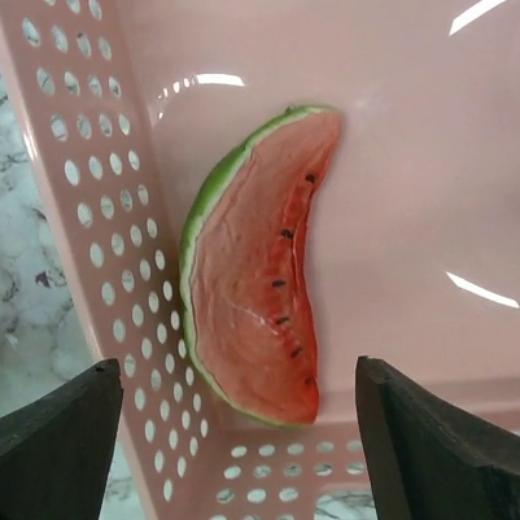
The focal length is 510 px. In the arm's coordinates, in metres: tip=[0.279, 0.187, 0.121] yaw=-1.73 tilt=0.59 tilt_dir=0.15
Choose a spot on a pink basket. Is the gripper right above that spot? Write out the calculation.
Pink basket: at (488, 256)
Going straight down, the gripper lands at: (285, 292)
Error right in the image ~ 0.088 m
Error up in the image ~ 0.015 m
Image right, in the arm's axes = (cos(yaw), sin(yaw)) = (cos(-1.73), sin(-1.73)) = (-0.159, -0.987)
Image up, in the arm's axes = (-sin(yaw), cos(yaw)) = (0.987, -0.159)
Move = error right * image right + error up * image up = 0.088 * (-0.159, -0.987) + 0.015 * (0.987, -0.159) = (0.001, -0.089) m
Goal = tip + move = (0.279, 0.187) + (0.001, -0.089) = (0.280, 0.098) m
Length of the move = sqrt(0.001**2 + (-0.089)**2) = 0.089 m
Lined up (within 0.02 m)? 0.089 >= 0.02, so no
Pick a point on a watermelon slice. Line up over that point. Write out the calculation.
Watermelon slice: at (249, 322)
Going straight down, the gripper lands at: (285, 292)
Error right in the image ~ -0.014 m
Error up in the image ~ -0.011 m
Image right, in the arm's axes = (cos(yaw), sin(yaw)) = (cos(-1.73), sin(-1.73)) = (-0.159, -0.987)
Image up, in the arm's axes = (-sin(yaw), cos(yaw)) = (0.987, -0.159)
Move = error right * image right + error up * image up = -0.014 * (-0.159, -0.987) + (-0.011) * (0.987, -0.159) = (-0.009, 0.016) m
Goal = tip + move = (0.279, 0.187) + (-0.009, 0.016) = (0.270, 0.203) m
Length of the move = sqrt((-0.009)**2 + 0.016**2) = 0.018 m
Lined up before moving (within 0.02 m)? 0.018 < 0.02, so yes
